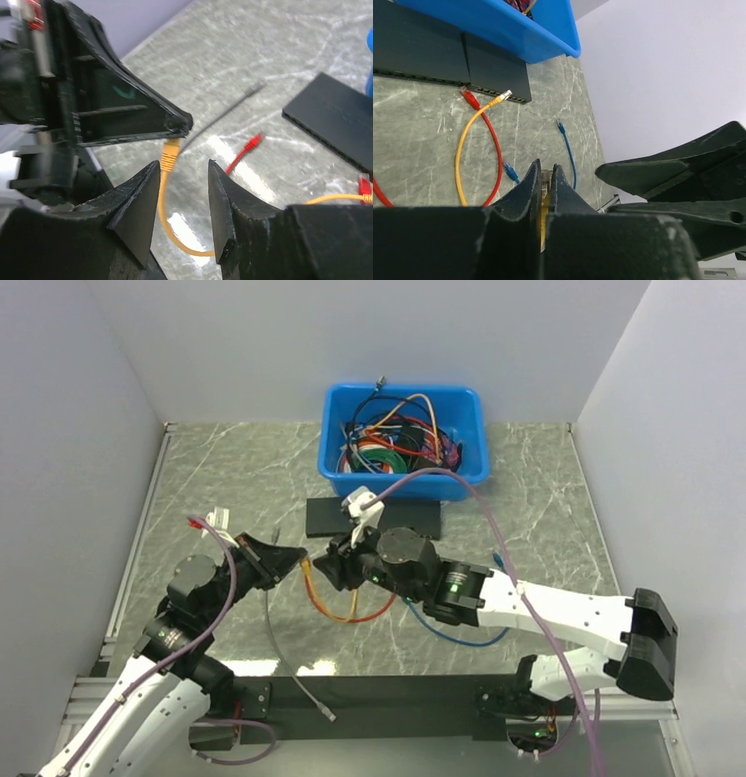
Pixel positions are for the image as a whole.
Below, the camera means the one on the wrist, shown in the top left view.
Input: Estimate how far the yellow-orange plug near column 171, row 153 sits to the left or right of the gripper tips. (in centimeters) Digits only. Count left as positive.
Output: +1.1
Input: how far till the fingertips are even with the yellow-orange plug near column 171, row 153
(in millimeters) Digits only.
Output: 27
